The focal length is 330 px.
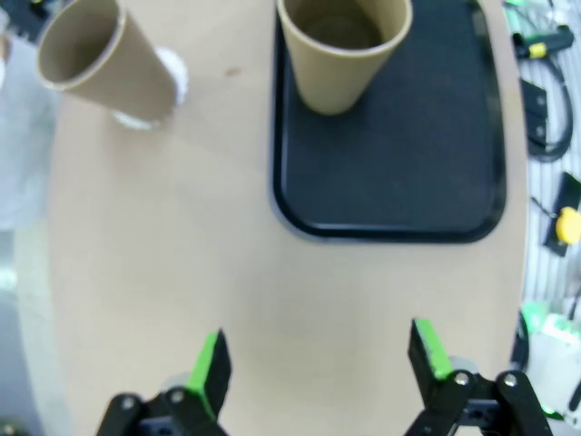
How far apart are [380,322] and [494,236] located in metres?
0.165

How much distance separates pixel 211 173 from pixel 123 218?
0.384 ft

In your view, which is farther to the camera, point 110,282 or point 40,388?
point 40,388

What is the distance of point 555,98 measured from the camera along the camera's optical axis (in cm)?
46.5

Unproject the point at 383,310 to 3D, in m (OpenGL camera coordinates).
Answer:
(0.100, -0.093, -0.340)

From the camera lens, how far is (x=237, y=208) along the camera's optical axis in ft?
1.123

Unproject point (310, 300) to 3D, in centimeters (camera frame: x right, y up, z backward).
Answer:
(2.0, -8.1, -34.3)

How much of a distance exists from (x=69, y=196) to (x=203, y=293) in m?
0.212

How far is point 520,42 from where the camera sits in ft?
1.405

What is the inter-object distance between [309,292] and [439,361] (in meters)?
0.245

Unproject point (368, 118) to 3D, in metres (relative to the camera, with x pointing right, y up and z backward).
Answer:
(0.082, 0.111, -0.334)

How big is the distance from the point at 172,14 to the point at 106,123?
0.522 ft

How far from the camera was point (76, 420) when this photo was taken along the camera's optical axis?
35.9 centimetres

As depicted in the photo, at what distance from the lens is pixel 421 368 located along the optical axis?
10.9 centimetres

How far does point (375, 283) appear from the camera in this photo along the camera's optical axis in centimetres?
34.0

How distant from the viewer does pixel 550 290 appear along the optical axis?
0.464 meters

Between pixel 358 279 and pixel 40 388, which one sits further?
pixel 40 388

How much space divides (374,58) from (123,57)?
0.176m

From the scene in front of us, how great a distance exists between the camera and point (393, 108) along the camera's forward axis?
13.10 inches

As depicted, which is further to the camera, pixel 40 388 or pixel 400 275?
pixel 40 388

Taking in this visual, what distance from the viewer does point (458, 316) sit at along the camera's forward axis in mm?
336
